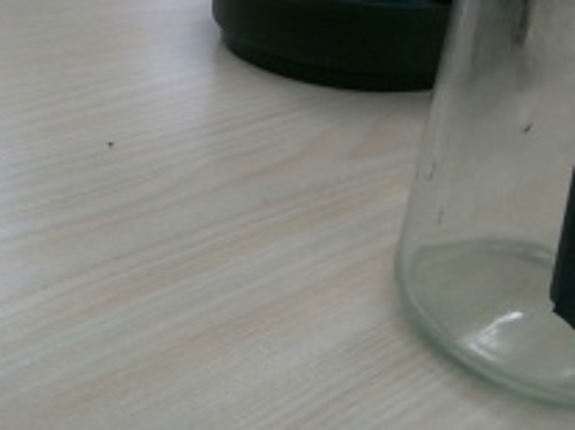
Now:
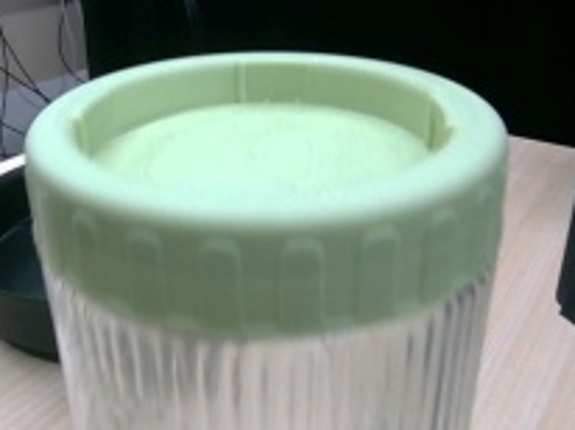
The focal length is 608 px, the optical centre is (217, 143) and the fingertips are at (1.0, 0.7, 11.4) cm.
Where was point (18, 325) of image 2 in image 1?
[268, 29]
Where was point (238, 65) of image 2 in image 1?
out of view
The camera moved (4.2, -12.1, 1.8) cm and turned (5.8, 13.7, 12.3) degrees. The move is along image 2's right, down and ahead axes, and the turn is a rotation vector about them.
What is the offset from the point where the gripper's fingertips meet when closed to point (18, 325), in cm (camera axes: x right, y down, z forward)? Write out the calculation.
Same point in image 1: (268, 29)
Lens distortion: small
Corrected for the turn = (268, 29) rotated by (-5.8, -13.7, -12.3) degrees = (104, 98)
Parallax in y = 98 - 325 = -227 px
Pixels from centre = 98 - 143 = -45 px
Depth = (focal length · move down - pixels from centre · move ahead) / parallax = (608 · (-12.1) - (-45) · 1.8) / (-227) = (-7356.8 - (-81)) / (-227) = -7275.8 / (-227) = 32.1 cm
Right of the camera = (x - centre x) · depth / focal length = (18 - 217) · 32.1 / 608 = -10.5 cm
Down from the camera = (y - centre y) · depth / focal length = (325 - 143) · 32.1 / 608 = 9.6 cm
Offset = (right, down, depth) - fingertips = (-10.5, 9.6, 32.1) - (1.0, 0.7, 11.4) = (-11.5, 8.9, 20.7) cm
If I closed now, would that point be between the fingertips? no
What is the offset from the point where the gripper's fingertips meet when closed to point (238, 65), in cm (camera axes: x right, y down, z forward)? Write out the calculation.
Same point in image 1: out of view, so can't triangulate
Depth ≈ 13.5 cm
Right of the camera = (x - centre x) · depth / focal length = (238 - 217) · 13.5 / 608 = 0.5 cm
Down from the camera = (y - centre y) · depth / focal length = (65 - 143) · 13.5 / 608 = -1.7 cm
Offset = (right, down, depth) - fingertips = (0.5, -1.7, 13.5) - (1.0, 0.7, 11.4) = (-0.5, -2.4, 2.1) cm
If I closed now, would that point be between the fingertips? no
